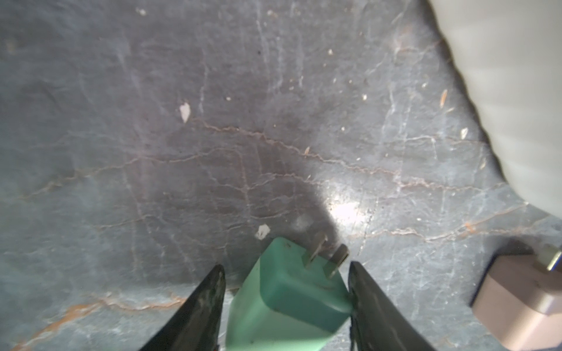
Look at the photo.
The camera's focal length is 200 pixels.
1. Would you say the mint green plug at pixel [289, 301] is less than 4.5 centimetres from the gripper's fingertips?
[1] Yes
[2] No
1
